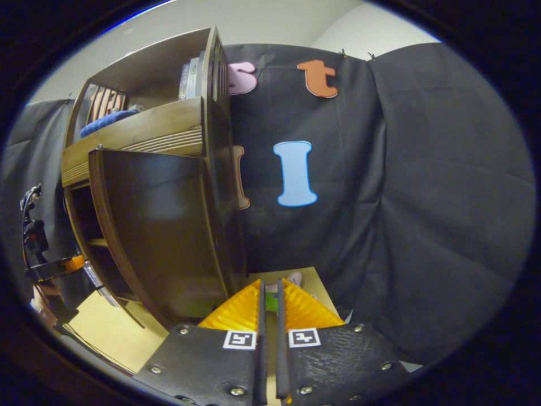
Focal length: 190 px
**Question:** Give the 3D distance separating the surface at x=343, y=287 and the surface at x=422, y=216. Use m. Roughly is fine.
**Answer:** 0.67 m

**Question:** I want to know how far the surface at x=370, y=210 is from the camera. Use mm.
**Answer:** 807 mm

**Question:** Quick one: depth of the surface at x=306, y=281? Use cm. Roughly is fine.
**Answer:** 73 cm

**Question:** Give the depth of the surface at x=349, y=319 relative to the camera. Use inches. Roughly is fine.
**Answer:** 39 in

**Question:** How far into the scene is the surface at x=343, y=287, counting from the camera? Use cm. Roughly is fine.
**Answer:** 93 cm

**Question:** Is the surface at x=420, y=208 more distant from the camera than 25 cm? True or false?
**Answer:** True

